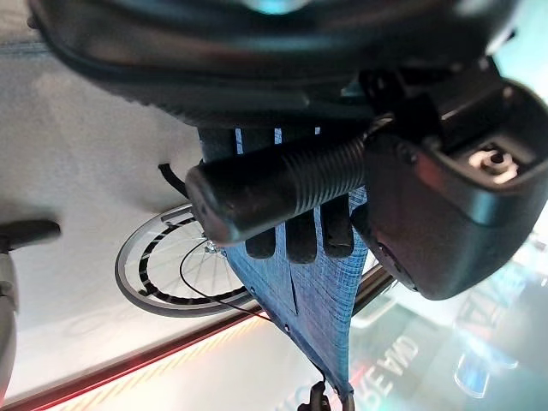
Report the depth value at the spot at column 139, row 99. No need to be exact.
2 inches, roughly.
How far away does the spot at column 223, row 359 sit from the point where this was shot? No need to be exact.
It's roughly 48 inches from the lens.
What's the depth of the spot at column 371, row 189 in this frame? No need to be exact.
3 inches from the camera.
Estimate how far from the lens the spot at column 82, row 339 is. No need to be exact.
Looks like 35 inches.
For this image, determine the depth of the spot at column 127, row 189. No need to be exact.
30 inches.
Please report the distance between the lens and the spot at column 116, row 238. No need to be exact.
It's 32 inches away.
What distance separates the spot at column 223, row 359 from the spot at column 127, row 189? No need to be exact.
35 inches
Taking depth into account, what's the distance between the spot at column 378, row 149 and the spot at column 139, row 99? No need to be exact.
It's about 2 inches.
